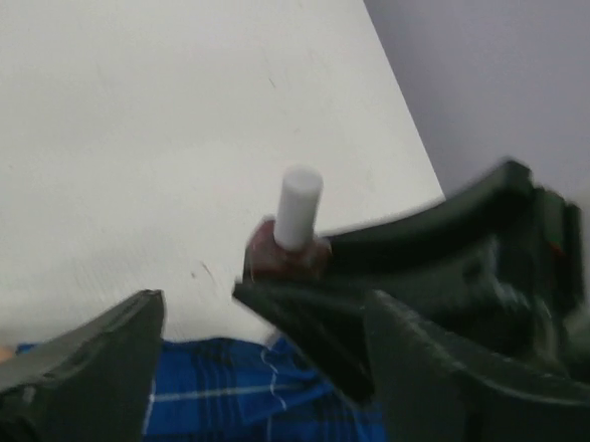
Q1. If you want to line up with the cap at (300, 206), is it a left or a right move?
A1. My answer: right.

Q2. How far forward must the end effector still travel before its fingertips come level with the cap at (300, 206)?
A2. It's 32 millimeters.

